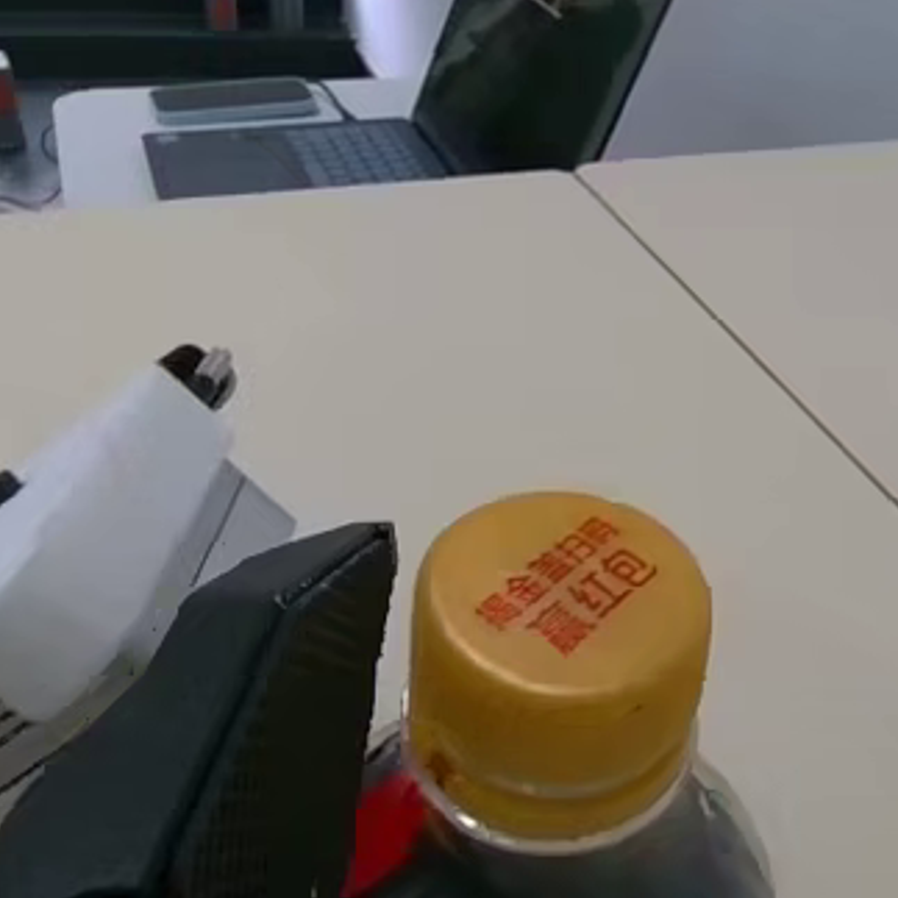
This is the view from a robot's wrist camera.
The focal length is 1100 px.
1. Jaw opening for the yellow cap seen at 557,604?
That'd be about 2.8 cm.
